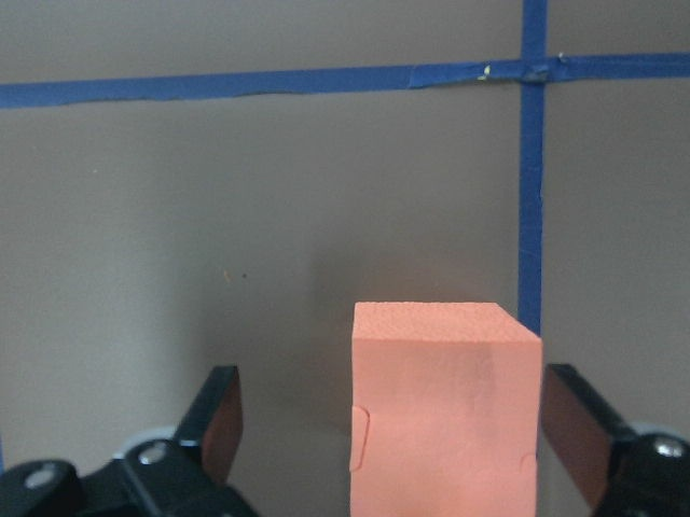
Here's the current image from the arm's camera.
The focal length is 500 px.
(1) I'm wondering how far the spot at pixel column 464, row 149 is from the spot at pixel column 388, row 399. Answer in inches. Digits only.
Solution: 4.2
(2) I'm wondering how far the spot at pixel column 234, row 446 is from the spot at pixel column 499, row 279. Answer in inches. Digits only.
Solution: 5.0
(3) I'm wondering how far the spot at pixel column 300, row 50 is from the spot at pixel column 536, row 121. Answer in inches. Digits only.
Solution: 4.0
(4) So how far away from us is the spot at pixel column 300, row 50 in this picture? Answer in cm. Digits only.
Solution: 20.5
